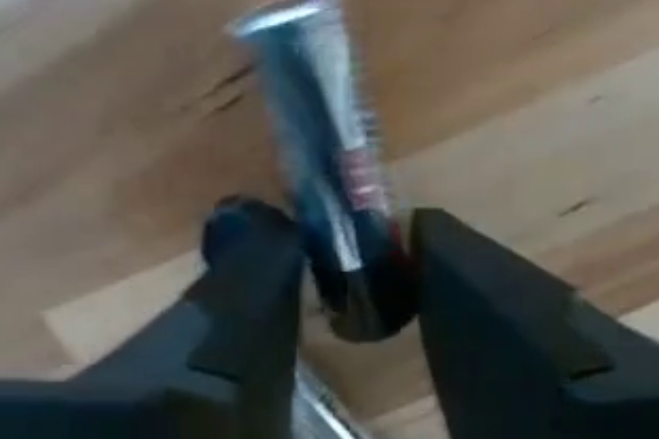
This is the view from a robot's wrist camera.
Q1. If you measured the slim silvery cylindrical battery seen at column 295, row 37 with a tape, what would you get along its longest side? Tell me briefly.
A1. It's 1.9 inches long.

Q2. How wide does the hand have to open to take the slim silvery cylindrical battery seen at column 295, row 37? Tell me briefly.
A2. 0.5 inches

